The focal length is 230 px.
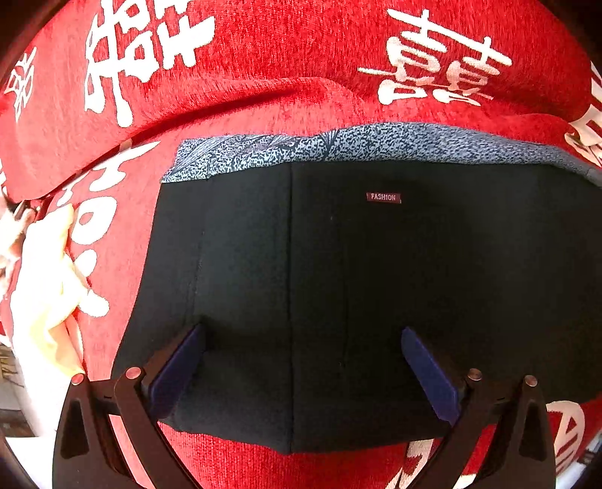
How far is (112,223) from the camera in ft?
0.56

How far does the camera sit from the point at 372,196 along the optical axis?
11.9cm

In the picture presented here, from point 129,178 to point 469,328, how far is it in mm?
324

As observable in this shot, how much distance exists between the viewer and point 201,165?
0.13 m

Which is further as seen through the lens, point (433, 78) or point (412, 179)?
point (433, 78)

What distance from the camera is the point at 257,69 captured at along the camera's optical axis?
169 mm

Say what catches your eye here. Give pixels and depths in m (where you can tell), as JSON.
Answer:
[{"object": "blue patterned waistband", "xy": [339, 145], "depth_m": 0.118}, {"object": "small label", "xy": [383, 197], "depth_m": 0.119}, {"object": "red cloth", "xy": [263, 94], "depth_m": 0.189}, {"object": "pale yellow cloth", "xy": [45, 293]}]

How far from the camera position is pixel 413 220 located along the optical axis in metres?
0.11

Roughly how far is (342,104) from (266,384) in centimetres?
23.5

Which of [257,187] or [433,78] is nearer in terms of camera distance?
[257,187]

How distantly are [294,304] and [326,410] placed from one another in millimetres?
52

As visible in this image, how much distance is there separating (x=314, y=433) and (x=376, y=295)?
0.07 m

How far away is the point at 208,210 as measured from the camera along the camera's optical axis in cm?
12.3

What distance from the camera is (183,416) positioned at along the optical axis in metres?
0.09

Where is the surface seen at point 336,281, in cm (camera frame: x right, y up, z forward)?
(1.5, -1.1, 10.6)

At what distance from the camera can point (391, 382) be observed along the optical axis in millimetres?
90

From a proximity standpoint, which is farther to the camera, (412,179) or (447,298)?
(412,179)

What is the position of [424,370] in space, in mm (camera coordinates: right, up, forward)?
(50, -47, 77)
